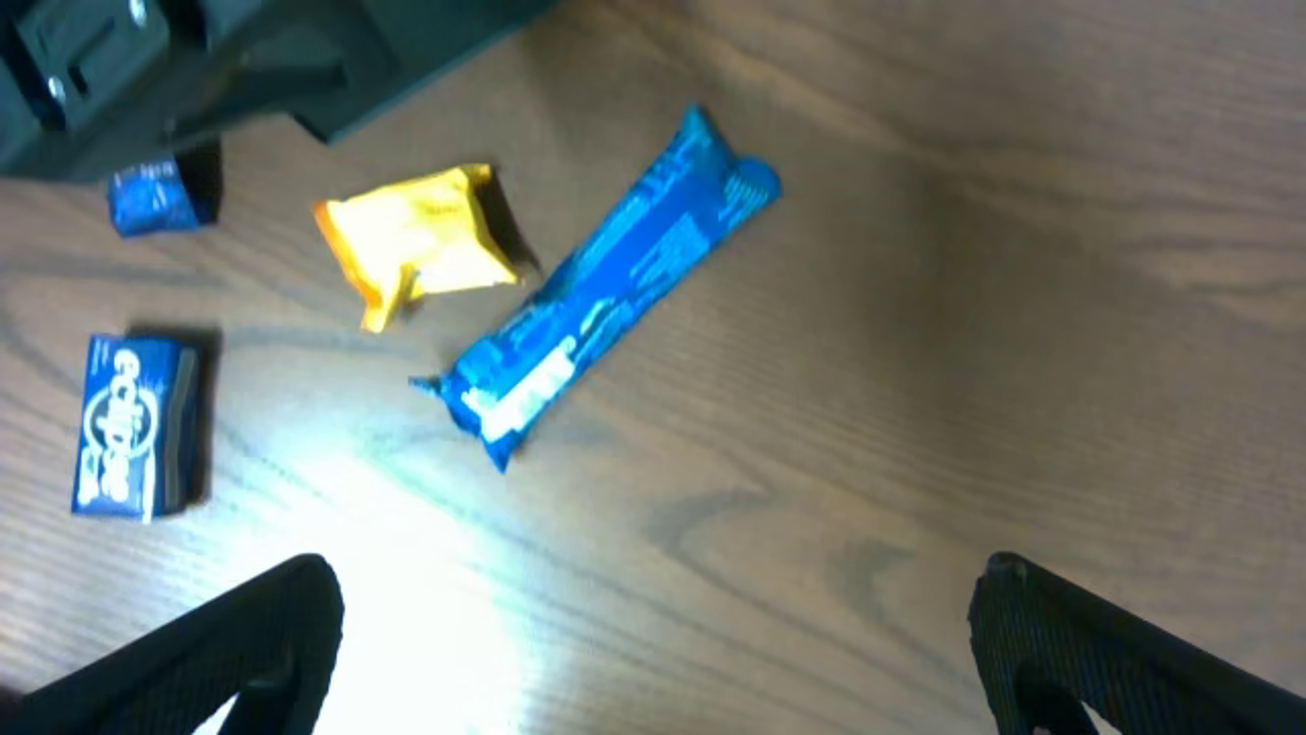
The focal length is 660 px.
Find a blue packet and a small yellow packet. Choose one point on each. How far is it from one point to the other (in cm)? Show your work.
Blue packet: pixel (705, 190), depth ~ 28.3 cm
Small yellow packet: pixel (415, 248), depth ~ 28.7 cm
Gap in the image plane ~ 12.8 cm
Depth gap = 28.7 - 28.3 = 0.4 cm
Straight-line distance = sqrt(gap in the image plane**2 + depth gap**2) = sqrt(12.8**2 + 0.4**2) = 12.8 cm
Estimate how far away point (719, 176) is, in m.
0.28
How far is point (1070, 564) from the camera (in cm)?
33.5
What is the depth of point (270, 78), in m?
0.14
